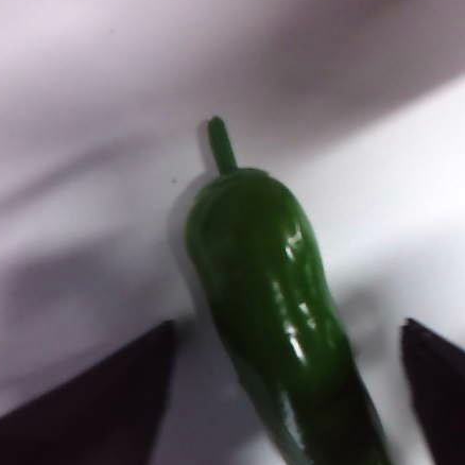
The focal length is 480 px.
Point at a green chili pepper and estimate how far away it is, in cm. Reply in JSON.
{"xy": [251, 241], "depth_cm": 11.1}
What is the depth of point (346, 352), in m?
0.118
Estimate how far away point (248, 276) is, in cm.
11.1
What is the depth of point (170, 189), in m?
0.136
